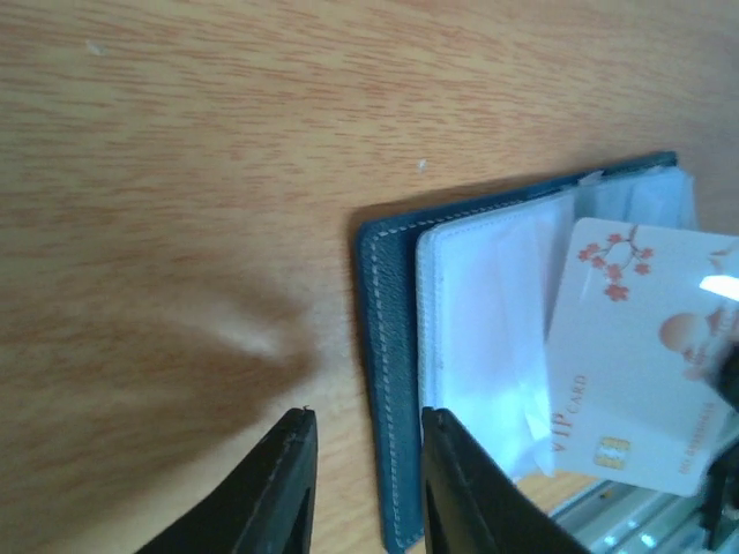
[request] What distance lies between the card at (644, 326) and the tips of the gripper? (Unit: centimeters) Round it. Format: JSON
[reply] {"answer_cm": 9}
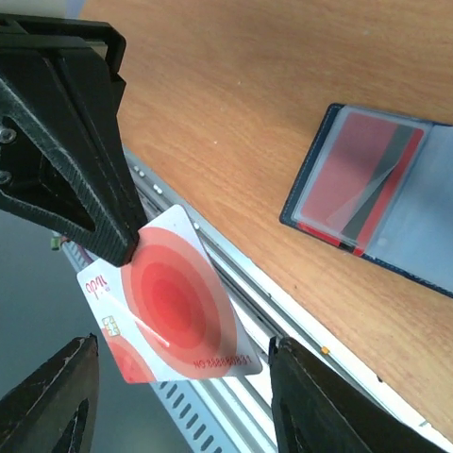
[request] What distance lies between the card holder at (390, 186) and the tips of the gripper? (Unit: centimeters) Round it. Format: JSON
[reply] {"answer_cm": 22}
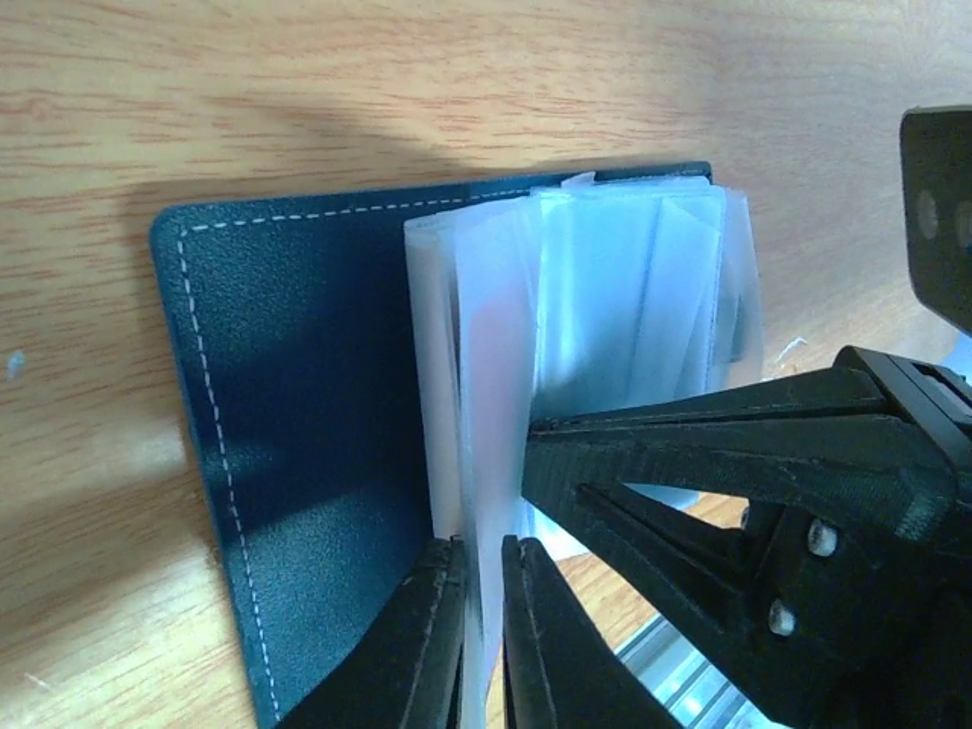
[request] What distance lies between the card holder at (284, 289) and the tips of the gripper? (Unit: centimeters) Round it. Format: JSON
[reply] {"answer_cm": 6}
